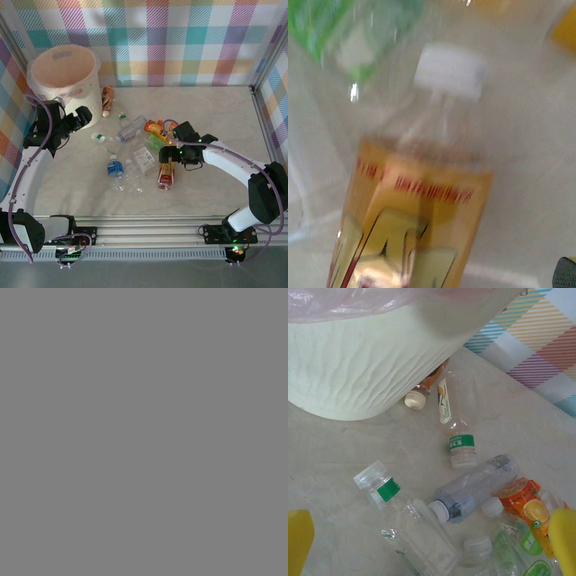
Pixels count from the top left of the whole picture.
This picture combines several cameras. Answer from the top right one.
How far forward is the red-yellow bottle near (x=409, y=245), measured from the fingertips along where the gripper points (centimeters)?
1.5 centimeters
